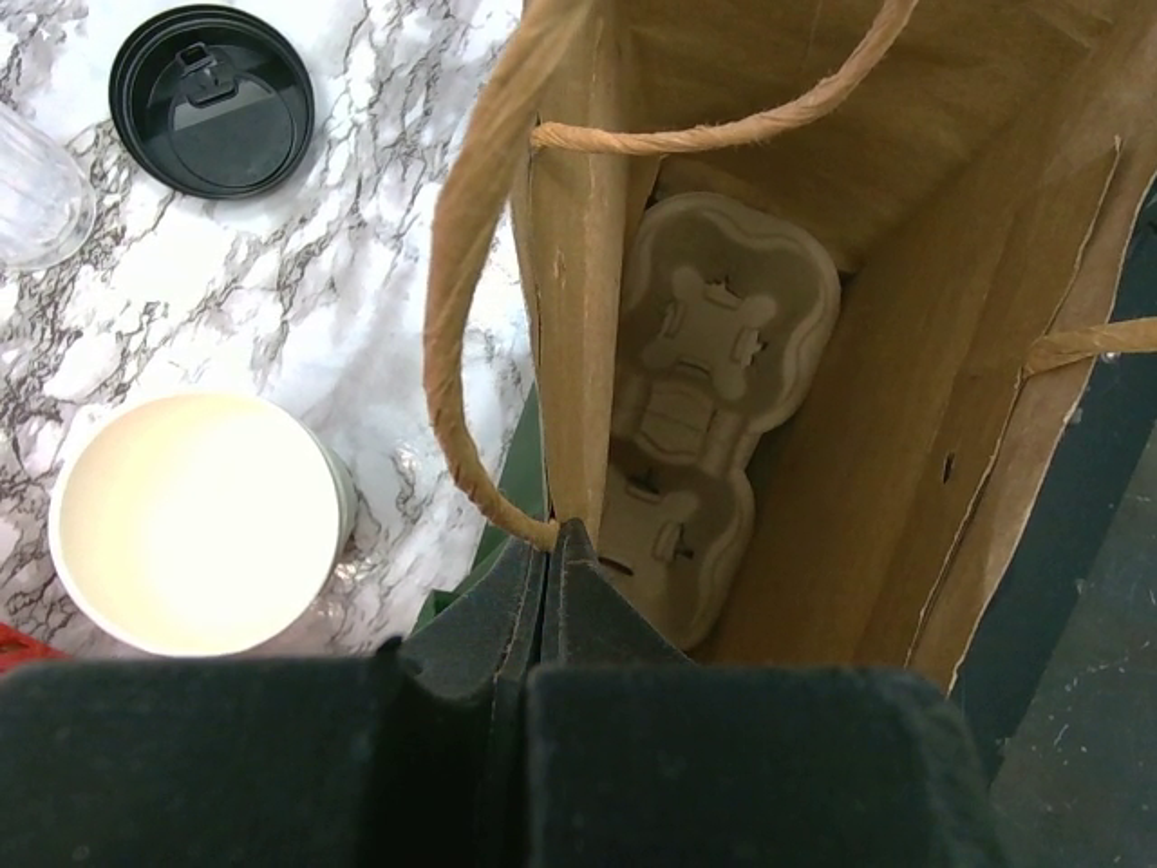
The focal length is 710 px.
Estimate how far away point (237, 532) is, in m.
0.231
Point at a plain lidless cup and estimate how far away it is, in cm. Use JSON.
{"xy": [203, 510], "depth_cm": 23.0}
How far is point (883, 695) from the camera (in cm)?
3.3
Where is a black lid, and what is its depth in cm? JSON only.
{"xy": [210, 94], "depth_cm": 34.7}
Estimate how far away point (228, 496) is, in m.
0.231
